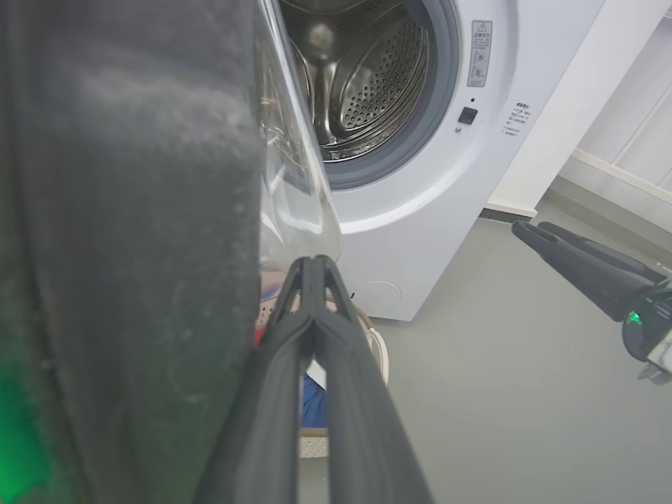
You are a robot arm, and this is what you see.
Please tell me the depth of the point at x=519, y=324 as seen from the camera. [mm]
It's roughly 915 millimetres from the lens.
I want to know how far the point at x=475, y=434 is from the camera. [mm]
Close to 647 millimetres.
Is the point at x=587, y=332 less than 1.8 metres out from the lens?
yes
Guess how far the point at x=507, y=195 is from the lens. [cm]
Estimated at 129.1 centimetres.
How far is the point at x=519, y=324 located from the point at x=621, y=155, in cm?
That's roughly 128.0 centimetres.
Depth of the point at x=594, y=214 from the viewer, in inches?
The depth is 62.4 inches.
